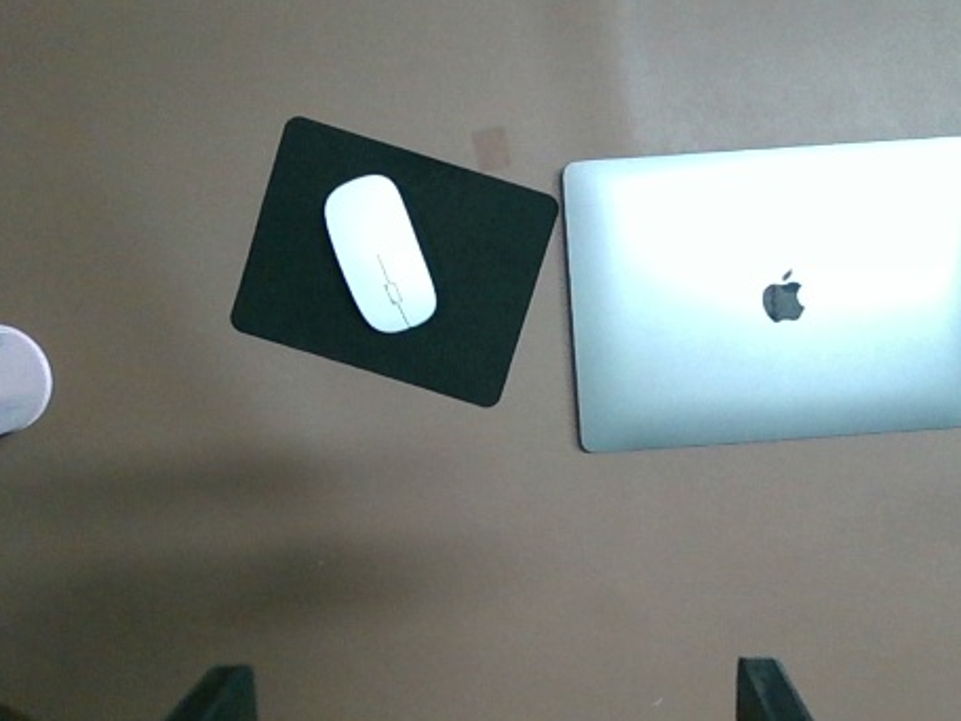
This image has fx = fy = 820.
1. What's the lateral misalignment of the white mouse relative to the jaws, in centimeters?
10.9 centimeters to the left
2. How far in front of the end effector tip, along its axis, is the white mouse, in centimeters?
42.1 centimeters
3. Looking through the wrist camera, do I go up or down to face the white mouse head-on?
up
